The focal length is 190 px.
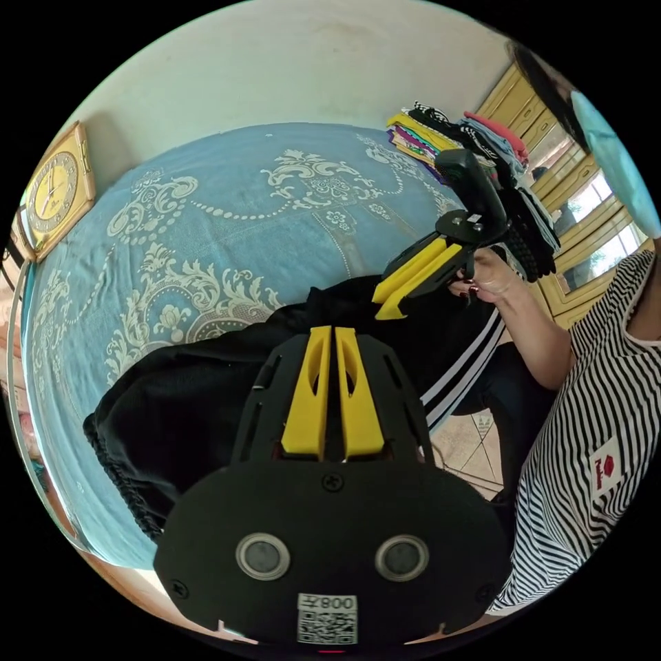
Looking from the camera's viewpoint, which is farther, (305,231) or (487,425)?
(487,425)

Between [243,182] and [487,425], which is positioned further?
[487,425]

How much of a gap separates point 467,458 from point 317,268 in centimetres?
164.1

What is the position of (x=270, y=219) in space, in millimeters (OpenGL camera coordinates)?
(-133, 249, -353)

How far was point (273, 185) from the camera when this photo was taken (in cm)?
38.5

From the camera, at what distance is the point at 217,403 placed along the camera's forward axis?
8.53 inches

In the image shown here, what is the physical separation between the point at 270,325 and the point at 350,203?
0.38 meters

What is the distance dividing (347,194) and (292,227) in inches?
8.19

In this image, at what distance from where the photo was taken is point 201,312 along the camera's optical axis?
273 mm

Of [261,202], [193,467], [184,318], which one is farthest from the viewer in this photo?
[261,202]

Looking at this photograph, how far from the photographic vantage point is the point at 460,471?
1045 mm

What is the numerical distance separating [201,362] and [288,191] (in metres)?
0.43

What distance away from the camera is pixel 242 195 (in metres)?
0.36

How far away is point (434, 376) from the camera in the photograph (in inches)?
12.36

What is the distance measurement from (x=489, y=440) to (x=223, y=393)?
1836 millimetres

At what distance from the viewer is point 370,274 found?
369 millimetres

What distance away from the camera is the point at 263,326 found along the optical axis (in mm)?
266

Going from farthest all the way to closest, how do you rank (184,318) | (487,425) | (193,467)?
1. (487,425)
2. (184,318)
3. (193,467)

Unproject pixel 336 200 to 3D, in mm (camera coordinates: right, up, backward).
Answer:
(8, 344, -415)

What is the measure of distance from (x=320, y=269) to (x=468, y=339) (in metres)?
0.34

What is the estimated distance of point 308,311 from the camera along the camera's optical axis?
28.6 cm

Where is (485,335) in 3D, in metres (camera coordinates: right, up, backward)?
(0.351, 0.004, -0.367)

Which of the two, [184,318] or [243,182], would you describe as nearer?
[184,318]
